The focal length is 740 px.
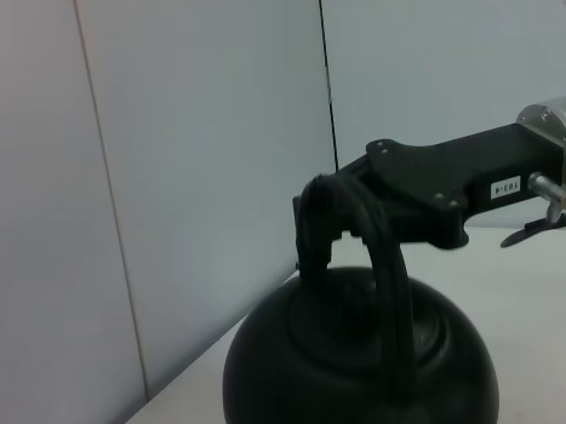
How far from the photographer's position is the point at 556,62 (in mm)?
762

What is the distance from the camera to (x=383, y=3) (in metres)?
0.813

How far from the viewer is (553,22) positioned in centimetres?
75.0

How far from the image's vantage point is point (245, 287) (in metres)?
0.720

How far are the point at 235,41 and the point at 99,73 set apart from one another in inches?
7.51

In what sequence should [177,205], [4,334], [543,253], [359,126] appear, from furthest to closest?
1. [359,126]
2. [543,253]
3. [177,205]
4. [4,334]

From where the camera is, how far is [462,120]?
2.706 feet

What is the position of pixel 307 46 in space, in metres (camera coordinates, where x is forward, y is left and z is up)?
(0.817, -0.027, 0.185)

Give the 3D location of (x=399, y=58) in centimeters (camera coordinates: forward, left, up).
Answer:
(82.8, -13.1, 17.3)

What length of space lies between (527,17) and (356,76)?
19.8cm

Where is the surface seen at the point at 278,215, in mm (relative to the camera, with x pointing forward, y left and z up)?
(775, 5, -3)

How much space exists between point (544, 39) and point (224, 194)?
0.370 m

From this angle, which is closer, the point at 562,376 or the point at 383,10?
the point at 562,376

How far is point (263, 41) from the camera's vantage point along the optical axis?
28.76 inches

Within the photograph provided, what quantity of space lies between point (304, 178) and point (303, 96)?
0.092 m

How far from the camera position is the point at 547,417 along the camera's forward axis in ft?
1.625

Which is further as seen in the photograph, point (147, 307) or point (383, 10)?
point (383, 10)

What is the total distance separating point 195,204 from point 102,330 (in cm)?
14.4

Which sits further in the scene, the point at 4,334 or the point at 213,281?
the point at 213,281

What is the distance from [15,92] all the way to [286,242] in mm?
390

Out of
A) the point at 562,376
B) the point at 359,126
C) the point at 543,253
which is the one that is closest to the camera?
the point at 562,376

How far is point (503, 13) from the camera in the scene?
0.766 m

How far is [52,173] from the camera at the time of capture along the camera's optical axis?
49.0cm
